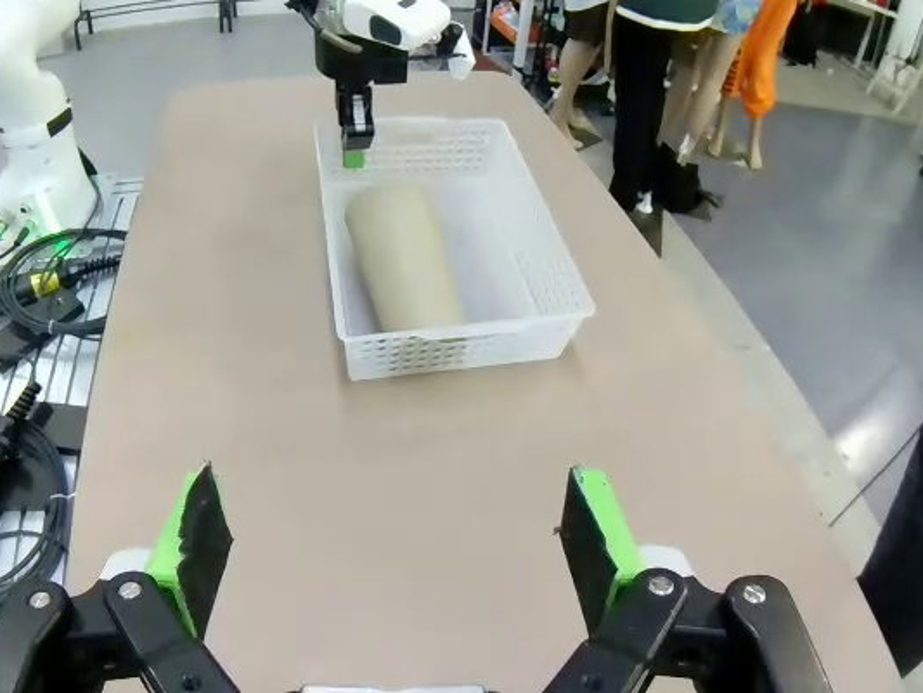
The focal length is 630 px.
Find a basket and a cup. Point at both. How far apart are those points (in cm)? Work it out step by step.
Basket: pixel (463, 350), depth ~ 51.1 cm
Cup: pixel (399, 265), depth ~ 51.4 cm
Gap in the image plane ~ 8.7 cm
Depth gap = 51.4 - 51.1 = 0.3 cm
Distance = sqrt(gap in the image plane**2 + depth gap**2) = sqrt(8.7**2 + 0.3**2) = 8.7 cm
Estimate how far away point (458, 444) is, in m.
0.484
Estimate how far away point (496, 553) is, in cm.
41.6
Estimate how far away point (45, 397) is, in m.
0.659
